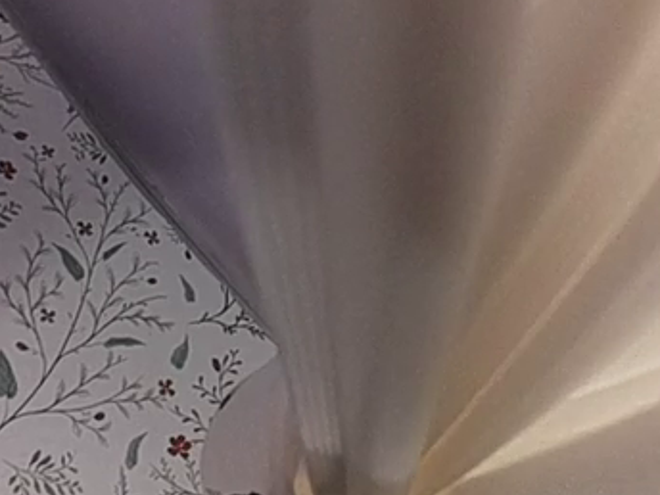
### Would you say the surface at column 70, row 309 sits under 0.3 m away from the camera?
No.

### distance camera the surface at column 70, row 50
0.594 m.

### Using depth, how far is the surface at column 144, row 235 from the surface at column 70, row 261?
0.080 m.

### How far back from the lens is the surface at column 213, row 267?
0.582 m.

